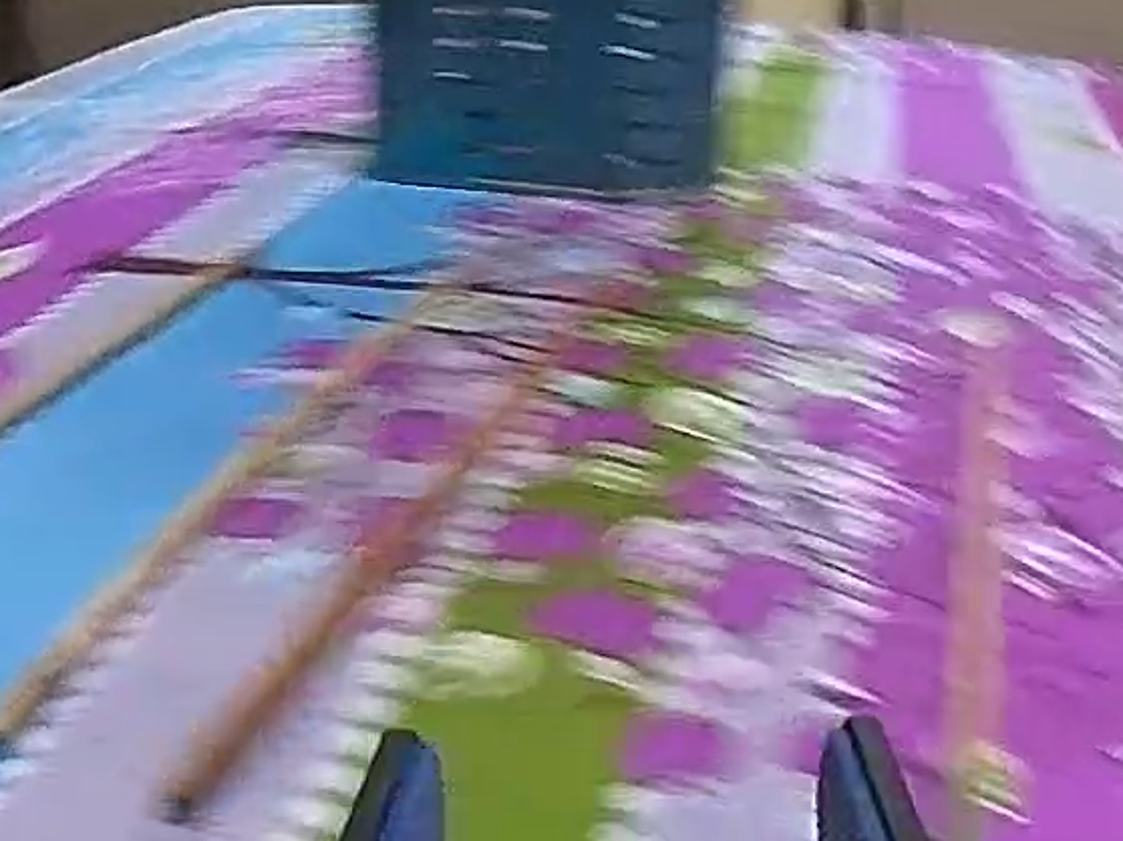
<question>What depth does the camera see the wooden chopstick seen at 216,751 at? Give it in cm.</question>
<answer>I'd estimate 19.0 cm.</answer>
